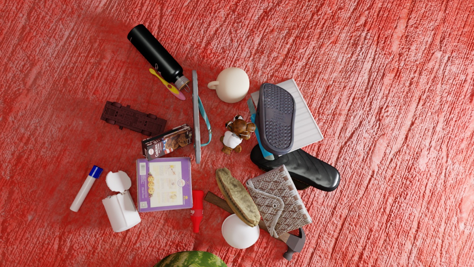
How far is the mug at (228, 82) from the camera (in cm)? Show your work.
Edge pixels: (218, 97), (245, 72)
Actual size across the line of sight: about 10.6 cm
Size in the image = sqrt((245 - 218)^2 + (97 - 72)^2) = 37 px
Focal length: about 340 px
Depth = focal length * actual size / size in the image = 340 * 10.6 / 37 = 97.4 cm
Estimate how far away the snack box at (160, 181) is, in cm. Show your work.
Edge pixels: (136, 184), (191, 184)
Actual size across the line of sight: about 15.2 cm
Size in the image = 191 - 136 = 55 px
Depth = focal length * actual size / size in the image = 340 * 15.2 / 55 = 94.0 cm
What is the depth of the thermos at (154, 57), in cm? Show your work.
Edge pixels: (133, 27), (188, 87)
Actual size across the line of sight: about 23.2 cm
Size in the image = sqrt((188 - 133)^2 + (87 - 27)^2) = 81 px
Depth = focal length * actual size / size in the image = 340 * 23.2 / 81 = 97.4 cm
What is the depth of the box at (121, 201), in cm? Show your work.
Edge pixels: (110, 171), (125, 230)
Actual size across the line of sight: about 16.7 cm
Size in the image = sqrt((125 - 110)^2 + (230 - 171)^2) = 61 px
Depth = focal length * actual size / size in the image = 340 * 16.7 / 61 = 93.1 cm
